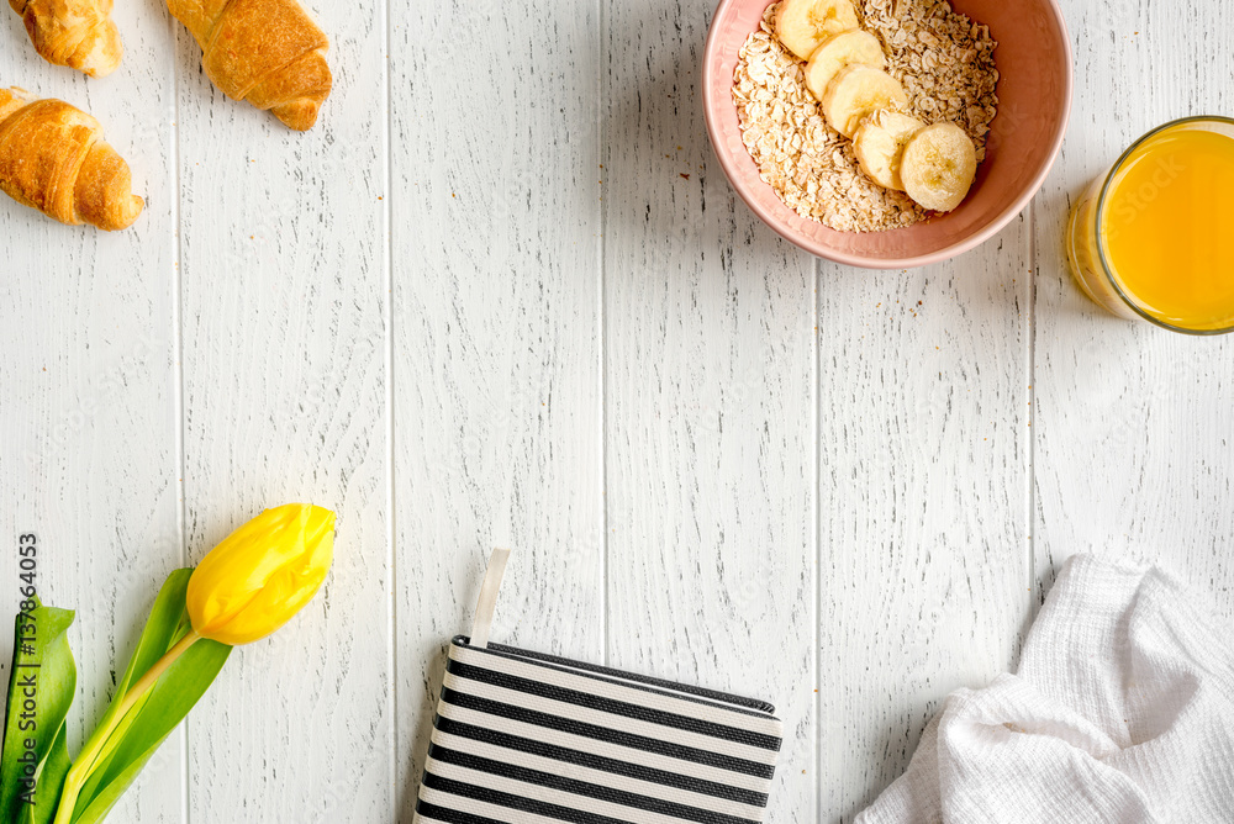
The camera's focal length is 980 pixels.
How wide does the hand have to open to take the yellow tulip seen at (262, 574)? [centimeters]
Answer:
My estimate is 3.8 centimeters.
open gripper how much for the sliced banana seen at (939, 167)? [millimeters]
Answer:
That'd be about 31 millimeters.
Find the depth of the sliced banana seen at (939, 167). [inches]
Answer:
It's 14.0 inches away.
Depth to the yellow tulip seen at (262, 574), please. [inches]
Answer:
Close to 14.3 inches.
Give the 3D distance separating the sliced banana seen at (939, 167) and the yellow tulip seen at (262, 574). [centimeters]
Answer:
I get 29.0 centimeters.
